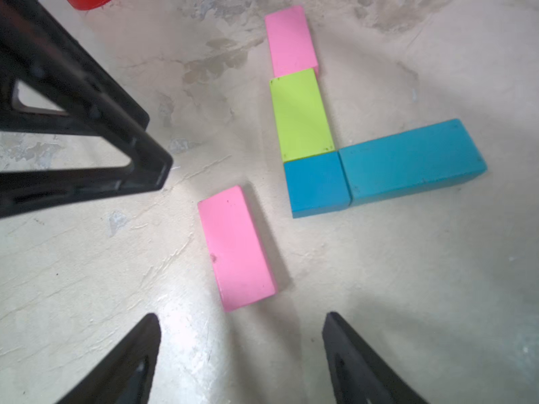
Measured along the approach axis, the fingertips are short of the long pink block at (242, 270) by 2.9 cm.
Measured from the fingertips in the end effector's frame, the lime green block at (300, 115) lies 3.5 cm to the right, 6.9 cm up and 8.4 cm forward.
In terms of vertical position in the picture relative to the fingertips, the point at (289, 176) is further up.
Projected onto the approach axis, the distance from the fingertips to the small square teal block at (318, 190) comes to 4.9 cm.
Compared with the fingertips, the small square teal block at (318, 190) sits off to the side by 4.0 cm to the right.
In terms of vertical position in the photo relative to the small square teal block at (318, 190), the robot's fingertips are further down.
